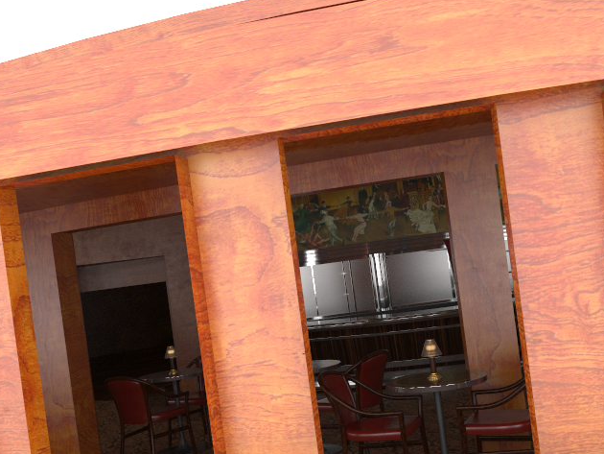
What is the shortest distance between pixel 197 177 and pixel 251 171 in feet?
0.78

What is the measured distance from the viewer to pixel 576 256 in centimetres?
340

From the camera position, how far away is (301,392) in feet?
11.5

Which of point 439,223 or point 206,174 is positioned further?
point 439,223

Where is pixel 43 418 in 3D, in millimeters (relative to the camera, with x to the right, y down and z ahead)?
(-1161, 856, 3716)

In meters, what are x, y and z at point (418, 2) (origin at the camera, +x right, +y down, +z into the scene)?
(0.43, -0.84, 3.27)

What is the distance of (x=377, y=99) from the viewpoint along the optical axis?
3283 millimetres

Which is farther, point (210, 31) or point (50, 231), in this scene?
point (50, 231)

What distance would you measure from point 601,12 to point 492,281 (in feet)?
9.43

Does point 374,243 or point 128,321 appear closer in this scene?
point 374,243

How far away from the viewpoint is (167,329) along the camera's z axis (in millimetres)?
28168

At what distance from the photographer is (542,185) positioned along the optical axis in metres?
3.42

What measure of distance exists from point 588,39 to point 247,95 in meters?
1.27

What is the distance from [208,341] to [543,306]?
136cm

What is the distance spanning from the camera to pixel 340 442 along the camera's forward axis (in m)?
7.24

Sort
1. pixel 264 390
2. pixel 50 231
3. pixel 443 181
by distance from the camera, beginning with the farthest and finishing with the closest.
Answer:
1. pixel 50 231
2. pixel 443 181
3. pixel 264 390

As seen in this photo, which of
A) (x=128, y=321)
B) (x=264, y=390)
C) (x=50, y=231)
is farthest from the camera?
(x=128, y=321)

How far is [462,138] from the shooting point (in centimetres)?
586

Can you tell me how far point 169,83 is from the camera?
3.40 meters

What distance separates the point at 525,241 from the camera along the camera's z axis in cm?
342

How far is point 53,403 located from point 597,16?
5.04 metres

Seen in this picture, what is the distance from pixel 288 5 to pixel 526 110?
10.2 ft

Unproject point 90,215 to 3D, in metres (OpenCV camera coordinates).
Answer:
(-1.62, -0.09, 6.45)
